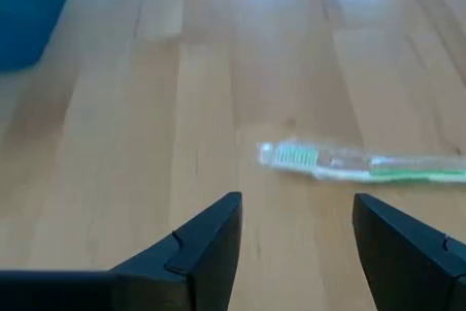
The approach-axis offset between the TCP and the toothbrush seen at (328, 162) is twelve centimetres.
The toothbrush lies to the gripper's right.
